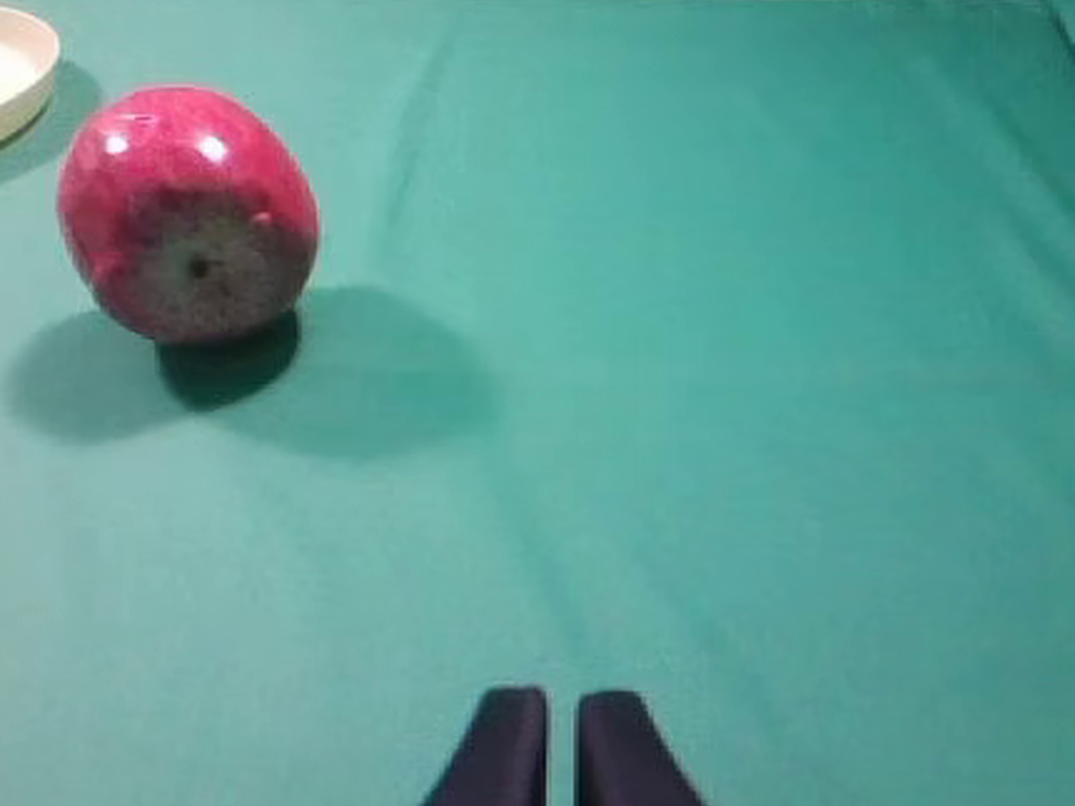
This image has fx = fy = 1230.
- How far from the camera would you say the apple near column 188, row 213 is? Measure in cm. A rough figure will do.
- 36 cm.
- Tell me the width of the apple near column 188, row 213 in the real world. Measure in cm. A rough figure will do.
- 7 cm.
